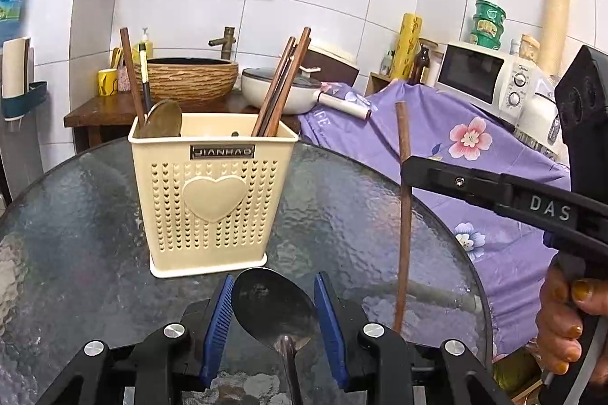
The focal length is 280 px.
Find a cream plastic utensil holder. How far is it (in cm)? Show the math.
Location: (213, 198)
Edges: (139, 199), (283, 184)
Size in the image = √((283 - 139)² + (199 - 184)²) = 145 px
Actual size ≈ 13.1 cm
Depth = focal length · actual size / size in the image = 280 · 13.1 / 145 = 25.3 cm
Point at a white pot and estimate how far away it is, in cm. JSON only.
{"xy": [302, 101], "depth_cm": 85.6}
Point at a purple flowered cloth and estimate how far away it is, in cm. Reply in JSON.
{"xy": [479, 157], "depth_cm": 67.0}
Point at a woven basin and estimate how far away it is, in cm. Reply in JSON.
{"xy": [191, 78], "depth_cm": 75.1}
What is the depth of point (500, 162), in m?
0.609
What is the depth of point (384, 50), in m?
1.216
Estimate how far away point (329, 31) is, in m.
1.119
